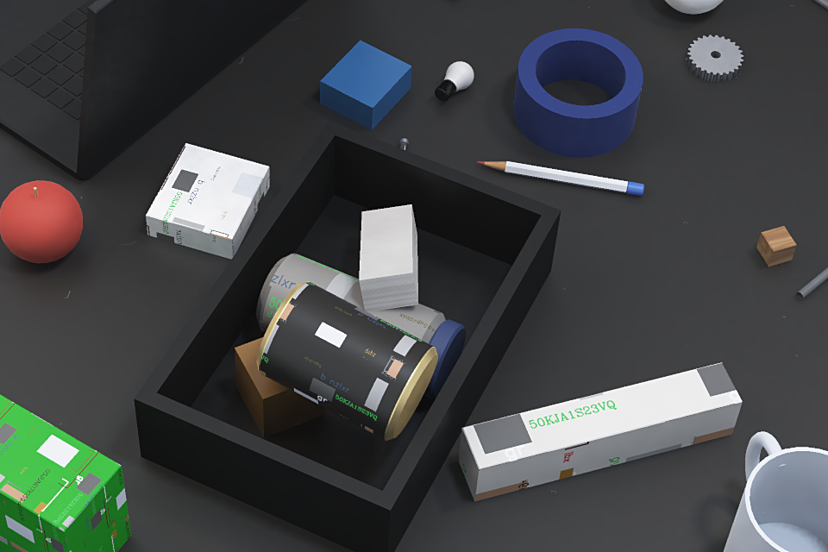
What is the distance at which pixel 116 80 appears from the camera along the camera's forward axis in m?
1.469

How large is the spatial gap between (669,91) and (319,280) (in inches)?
16.01

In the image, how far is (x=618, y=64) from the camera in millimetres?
1605

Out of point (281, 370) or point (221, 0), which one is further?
point (221, 0)

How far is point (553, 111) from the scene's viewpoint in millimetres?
1559

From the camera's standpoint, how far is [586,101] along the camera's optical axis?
1635 millimetres

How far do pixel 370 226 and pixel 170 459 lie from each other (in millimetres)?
240

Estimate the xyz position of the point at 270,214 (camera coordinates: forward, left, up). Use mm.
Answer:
(1443, 109, 47)

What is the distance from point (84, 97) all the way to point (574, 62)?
0.431 metres

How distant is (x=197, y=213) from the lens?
1504 millimetres

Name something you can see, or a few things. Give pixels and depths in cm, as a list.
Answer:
- pencil (567, 177): 156.8 cm

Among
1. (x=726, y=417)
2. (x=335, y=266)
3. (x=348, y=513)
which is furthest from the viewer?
(x=335, y=266)

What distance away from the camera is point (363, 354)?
4.291ft

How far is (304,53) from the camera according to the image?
1655mm

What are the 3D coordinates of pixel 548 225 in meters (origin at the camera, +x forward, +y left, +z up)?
(1.448, -0.103, 0.038)

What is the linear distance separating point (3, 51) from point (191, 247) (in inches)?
10.46

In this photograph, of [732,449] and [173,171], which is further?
[173,171]

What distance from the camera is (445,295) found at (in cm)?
149.3
